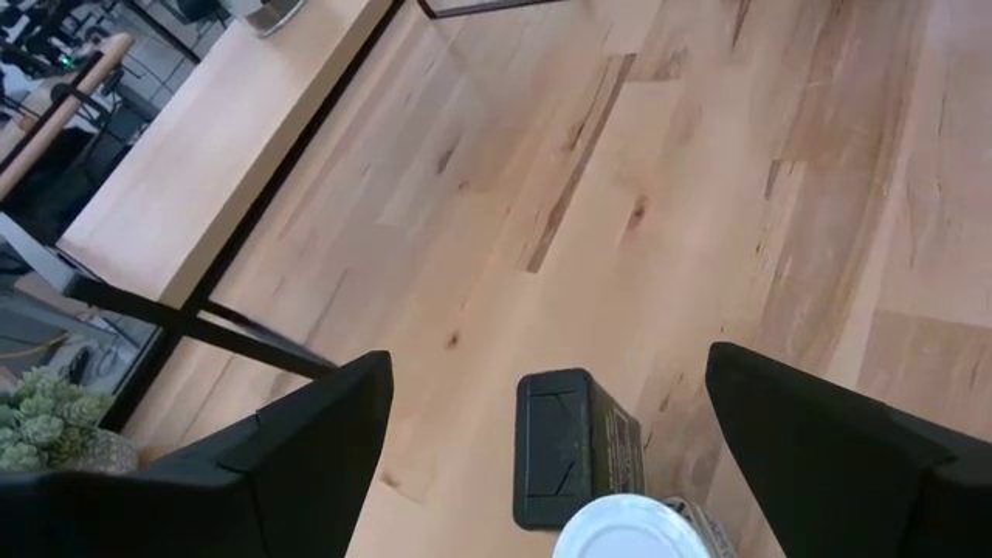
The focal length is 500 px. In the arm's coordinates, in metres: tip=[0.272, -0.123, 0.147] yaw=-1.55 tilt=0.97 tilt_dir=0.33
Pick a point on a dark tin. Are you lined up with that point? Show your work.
Dark tin: at (572, 447)
Where the gripper would land if it went straight down: (663, 488)
Offset right in the image ≈ -0.019 m
Offset up in the image ≈ 0.003 m
Image right, in the arm's axes = (cos(yaw), sin(yaw)) = (cos(-1.55), sin(-1.55)) = (0.021, -1.000)
Image up, in the arm's axes = (-sin(yaw), cos(yaw)) = (1.000, 0.021)
Move = offset right * image right + offset up * image up = -0.019 * (0.021, -1.000) + 0.003 * (1.000, 0.021) = (0.003, 0.019) m
Goal = tip + move = (0.272, -0.123) + (0.003, 0.019) = (0.275, -0.104) m
Distance to move = sqrt(0.003^2 + 0.019^2) = 0.019 m
Lined up (within 0.02 m)? 0.019 < 0.02, so yes
